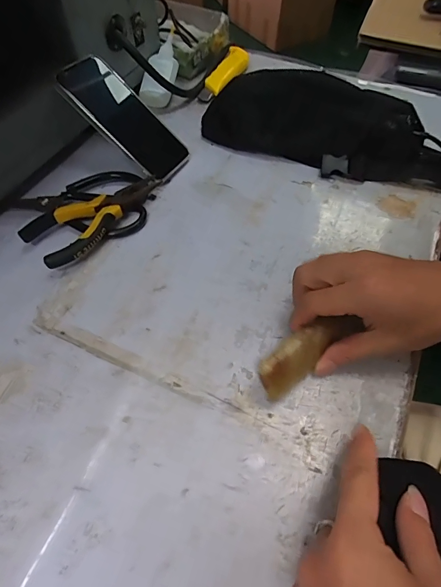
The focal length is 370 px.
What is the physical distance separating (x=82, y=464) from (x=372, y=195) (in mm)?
422

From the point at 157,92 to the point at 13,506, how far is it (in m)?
0.53

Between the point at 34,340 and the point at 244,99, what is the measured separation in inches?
15.36

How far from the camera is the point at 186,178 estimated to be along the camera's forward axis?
18.53 inches

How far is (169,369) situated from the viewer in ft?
1.06

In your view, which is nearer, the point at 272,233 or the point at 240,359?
the point at 240,359

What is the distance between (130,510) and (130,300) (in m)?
0.18

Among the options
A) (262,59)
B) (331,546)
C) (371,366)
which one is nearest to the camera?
(331,546)

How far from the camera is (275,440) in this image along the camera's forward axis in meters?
0.29

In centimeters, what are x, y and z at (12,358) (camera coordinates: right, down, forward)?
(-18.7, 5.8, 33.2)

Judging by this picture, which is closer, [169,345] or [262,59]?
[169,345]

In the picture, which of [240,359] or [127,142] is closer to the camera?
[240,359]

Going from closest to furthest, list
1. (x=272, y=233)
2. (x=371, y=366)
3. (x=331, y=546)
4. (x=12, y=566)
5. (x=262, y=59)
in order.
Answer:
(x=331, y=546), (x=12, y=566), (x=371, y=366), (x=272, y=233), (x=262, y=59)

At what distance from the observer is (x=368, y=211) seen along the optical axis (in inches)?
17.05

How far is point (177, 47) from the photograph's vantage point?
1.948ft

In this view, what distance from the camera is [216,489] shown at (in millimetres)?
274

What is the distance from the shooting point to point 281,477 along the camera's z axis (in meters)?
0.28

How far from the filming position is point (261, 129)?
1.606 feet

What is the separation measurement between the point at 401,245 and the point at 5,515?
0.44 m

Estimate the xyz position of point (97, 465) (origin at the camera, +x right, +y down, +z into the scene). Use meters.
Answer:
(-0.093, 0.130, 0.279)

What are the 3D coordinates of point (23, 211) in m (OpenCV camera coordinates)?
(-0.228, -0.094, 0.427)

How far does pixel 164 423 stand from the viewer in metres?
0.30

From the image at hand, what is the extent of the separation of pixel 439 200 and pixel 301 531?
1.300ft
